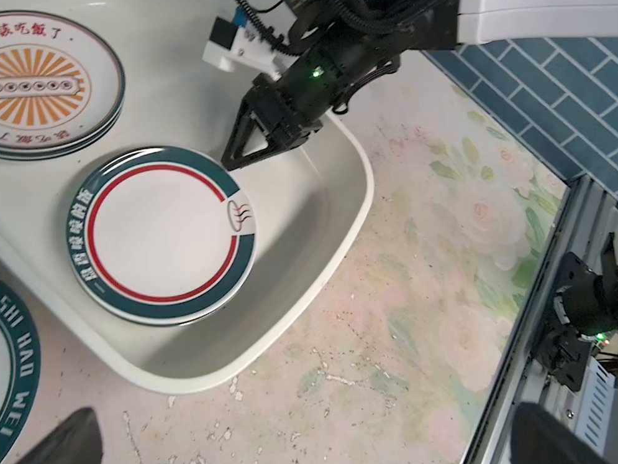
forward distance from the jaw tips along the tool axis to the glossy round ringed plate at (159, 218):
30.6 centimeters
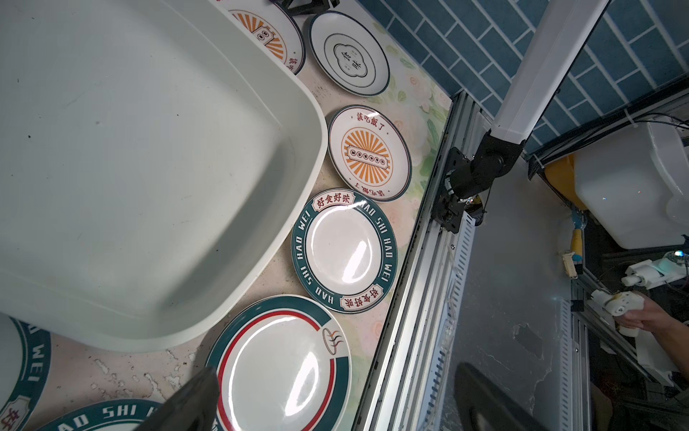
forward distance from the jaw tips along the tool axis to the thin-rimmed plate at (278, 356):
14.8 centimeters
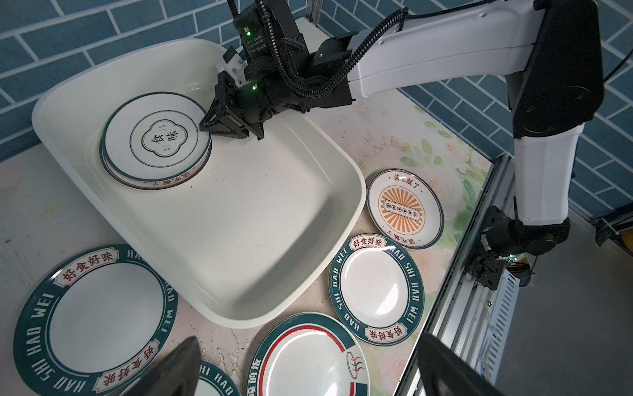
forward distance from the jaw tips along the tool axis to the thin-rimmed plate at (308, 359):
15.5 centimeters
